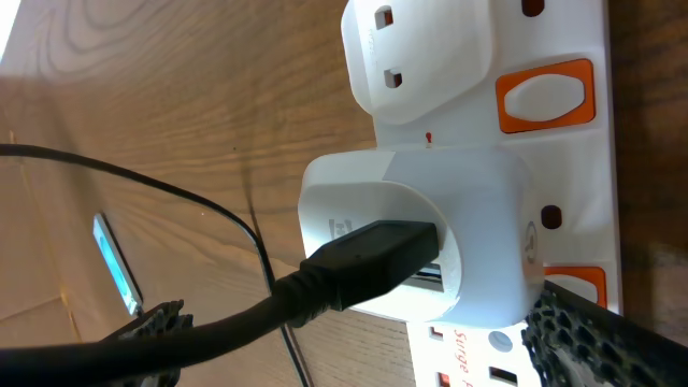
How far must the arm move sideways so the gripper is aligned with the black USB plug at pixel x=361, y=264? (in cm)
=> right by 0.4 cm
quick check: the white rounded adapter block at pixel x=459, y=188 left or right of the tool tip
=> right
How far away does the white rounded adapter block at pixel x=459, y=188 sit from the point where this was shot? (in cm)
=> 7.6 cm
